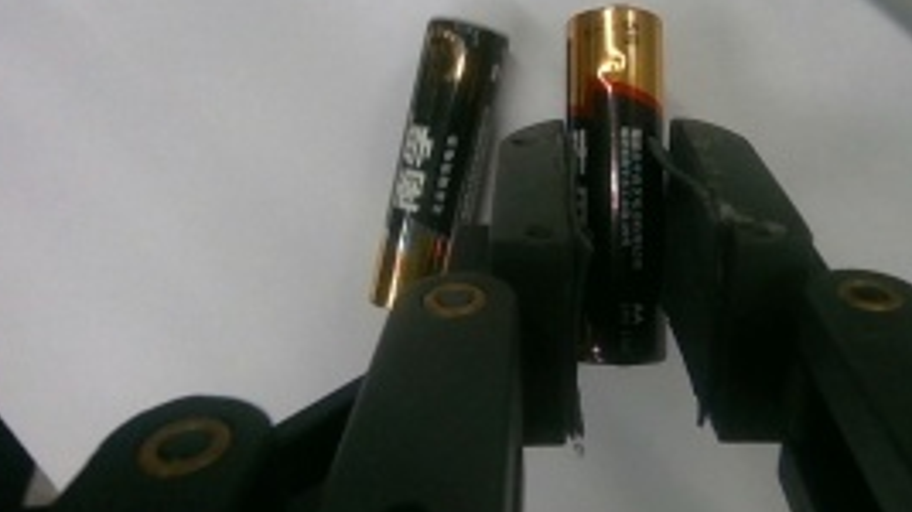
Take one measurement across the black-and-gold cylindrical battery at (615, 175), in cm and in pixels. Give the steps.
Real size ≈ 4.8 cm
Endpoints: (613, 8), (619, 363)
Size in pixels = √((619 - 613)² + (363 - 8)²) = 355 px
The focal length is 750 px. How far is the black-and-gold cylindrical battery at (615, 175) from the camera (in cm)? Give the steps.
Distance = focal length · real size / size in pixels = 750 · 4.8 / 355 = 10.1 cm
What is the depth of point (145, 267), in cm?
14.6
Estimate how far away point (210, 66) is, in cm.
14.4
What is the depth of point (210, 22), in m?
0.144
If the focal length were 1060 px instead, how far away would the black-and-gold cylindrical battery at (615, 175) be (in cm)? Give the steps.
Distance = focal length · real size / size in pixels = 1060 · 4.8 / 355 = 14.3 cm
